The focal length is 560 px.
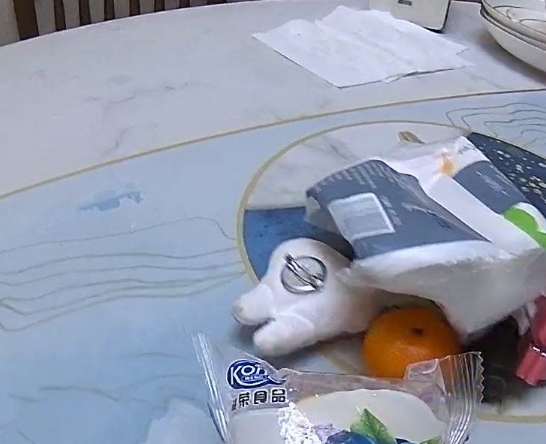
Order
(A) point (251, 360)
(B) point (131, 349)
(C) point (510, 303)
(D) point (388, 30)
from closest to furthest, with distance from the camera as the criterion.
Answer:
(A) point (251, 360)
(C) point (510, 303)
(B) point (131, 349)
(D) point (388, 30)

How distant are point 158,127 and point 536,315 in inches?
10.76

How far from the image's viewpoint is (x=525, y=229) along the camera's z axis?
0.182m

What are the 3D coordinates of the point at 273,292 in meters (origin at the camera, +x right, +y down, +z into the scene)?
(0.000, 0.028, 0.224)

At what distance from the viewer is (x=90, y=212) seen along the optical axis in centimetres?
30.1

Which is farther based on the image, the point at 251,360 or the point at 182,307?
the point at 182,307

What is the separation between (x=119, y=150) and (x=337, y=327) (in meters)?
0.204

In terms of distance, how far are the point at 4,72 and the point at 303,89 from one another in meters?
0.282

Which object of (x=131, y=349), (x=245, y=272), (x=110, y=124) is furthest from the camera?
(x=110, y=124)

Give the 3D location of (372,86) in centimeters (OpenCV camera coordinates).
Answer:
(7.7, -11.2, 44.6)

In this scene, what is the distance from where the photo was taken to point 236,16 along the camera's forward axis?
58.0cm

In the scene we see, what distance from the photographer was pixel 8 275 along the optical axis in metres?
0.262

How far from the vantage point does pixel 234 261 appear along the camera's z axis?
0.885 feet

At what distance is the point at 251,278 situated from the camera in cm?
26.1

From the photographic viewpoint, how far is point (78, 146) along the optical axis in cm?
35.9

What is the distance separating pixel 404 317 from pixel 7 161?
281mm

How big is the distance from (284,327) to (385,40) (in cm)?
40.1

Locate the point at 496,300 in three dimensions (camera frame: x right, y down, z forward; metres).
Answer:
(0.076, 0.025, 0.180)

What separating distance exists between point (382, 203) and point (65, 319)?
0.477 feet

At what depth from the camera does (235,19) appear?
0.574 metres

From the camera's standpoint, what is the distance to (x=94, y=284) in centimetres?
25.6

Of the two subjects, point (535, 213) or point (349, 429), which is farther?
point (535, 213)

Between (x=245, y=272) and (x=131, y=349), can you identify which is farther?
(x=245, y=272)
